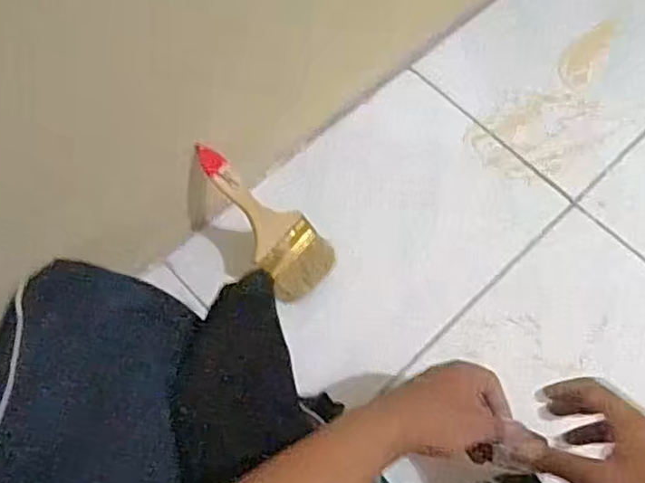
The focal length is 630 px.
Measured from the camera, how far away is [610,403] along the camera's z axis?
48.4cm

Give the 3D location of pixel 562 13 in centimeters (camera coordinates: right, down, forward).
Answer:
(32.1, -30.8, 87.9)

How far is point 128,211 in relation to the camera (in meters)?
0.769

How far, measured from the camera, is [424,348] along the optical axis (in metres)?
0.643

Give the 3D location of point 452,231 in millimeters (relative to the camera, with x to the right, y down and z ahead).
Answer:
(144, -12, 718)

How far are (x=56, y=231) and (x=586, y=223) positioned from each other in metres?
0.593

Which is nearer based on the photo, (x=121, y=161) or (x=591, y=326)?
(x=591, y=326)

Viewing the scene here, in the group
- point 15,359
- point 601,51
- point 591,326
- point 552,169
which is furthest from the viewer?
point 601,51

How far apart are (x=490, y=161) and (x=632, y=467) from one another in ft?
1.306

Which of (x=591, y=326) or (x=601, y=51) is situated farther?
(x=601, y=51)

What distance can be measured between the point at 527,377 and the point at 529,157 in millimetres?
266

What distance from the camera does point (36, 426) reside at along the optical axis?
43.2 centimetres

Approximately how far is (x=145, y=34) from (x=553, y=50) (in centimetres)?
52.8

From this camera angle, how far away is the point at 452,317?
26.15 inches

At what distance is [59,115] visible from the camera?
2.236 feet

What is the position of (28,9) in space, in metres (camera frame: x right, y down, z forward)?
(-0.306, -0.242, 0.640)

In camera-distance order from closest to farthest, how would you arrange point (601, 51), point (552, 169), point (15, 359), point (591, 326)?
point (15, 359)
point (591, 326)
point (552, 169)
point (601, 51)

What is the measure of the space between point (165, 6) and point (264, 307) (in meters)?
0.481

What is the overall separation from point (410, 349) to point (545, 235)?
213 mm

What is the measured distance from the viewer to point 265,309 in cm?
49.6

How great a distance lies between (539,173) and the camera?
0.757 m

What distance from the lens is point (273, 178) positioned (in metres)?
0.698

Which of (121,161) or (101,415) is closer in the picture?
(101,415)
